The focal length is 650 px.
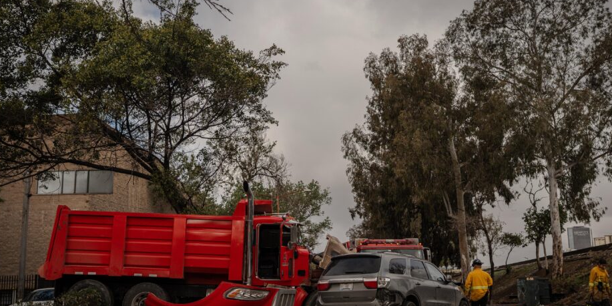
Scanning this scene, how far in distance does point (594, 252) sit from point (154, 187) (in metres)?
22.3

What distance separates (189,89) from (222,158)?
3.23 m

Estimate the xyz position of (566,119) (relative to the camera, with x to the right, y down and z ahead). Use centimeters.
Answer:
(1308, -166, 3199)

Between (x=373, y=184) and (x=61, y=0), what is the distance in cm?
3677

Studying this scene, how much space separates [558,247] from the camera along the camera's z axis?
97.6 feet

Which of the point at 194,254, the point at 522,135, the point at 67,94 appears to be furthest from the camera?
the point at 522,135

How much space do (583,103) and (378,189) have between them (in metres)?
15.0

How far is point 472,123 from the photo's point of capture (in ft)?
118

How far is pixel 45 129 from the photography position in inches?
788

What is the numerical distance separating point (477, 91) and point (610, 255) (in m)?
11.5

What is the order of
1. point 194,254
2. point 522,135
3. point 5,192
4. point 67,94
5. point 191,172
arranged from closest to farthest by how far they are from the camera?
point 194,254
point 67,94
point 191,172
point 522,135
point 5,192

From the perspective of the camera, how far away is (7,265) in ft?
121

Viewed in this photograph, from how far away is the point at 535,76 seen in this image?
3272cm

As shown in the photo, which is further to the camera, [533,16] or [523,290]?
[533,16]

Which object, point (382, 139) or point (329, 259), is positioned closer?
point (329, 259)

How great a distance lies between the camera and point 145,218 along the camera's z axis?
645 inches

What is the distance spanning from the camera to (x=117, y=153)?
29.9 meters

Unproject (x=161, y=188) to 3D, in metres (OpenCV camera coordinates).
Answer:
(-4.72, 1.14, 21.24)

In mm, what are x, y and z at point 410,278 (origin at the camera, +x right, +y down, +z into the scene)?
(2225, 2689, 13714)

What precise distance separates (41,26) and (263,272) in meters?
10.2

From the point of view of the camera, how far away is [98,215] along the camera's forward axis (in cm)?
1642

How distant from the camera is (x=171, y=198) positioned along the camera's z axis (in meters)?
21.9

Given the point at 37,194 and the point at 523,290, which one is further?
the point at 37,194
